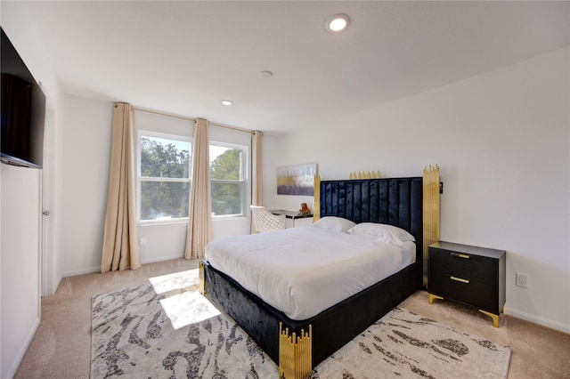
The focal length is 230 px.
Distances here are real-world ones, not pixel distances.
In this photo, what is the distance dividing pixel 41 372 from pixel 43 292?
1491 mm

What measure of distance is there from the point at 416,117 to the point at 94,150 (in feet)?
14.6

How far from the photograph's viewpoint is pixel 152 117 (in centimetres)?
379

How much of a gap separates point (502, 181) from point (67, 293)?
15.9 ft

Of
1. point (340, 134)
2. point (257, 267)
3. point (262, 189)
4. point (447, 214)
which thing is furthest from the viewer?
point (262, 189)

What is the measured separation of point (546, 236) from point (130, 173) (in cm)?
491

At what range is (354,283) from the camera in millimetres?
1854

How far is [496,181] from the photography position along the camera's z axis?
2.36 metres

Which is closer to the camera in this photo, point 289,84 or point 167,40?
point 167,40

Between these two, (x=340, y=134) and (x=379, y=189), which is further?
(x=340, y=134)

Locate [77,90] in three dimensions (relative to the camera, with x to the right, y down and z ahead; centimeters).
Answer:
(-269, -129, 300)

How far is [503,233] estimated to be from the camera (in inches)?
91.0

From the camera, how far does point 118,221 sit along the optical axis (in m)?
3.38

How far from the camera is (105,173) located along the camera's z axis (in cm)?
341

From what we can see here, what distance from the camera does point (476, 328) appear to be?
2014 mm

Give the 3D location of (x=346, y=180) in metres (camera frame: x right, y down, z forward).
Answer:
(0.98, -0.15, 3.66)

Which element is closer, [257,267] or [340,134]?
[257,267]

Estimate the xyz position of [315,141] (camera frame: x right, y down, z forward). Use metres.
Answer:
(0.58, -0.90, 4.36)

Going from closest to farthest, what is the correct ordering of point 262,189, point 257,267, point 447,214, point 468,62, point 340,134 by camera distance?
point 257,267, point 468,62, point 447,214, point 340,134, point 262,189

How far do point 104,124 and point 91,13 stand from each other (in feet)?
7.04

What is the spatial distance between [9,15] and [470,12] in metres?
3.04

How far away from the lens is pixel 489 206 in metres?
2.40

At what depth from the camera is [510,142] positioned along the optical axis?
228 cm
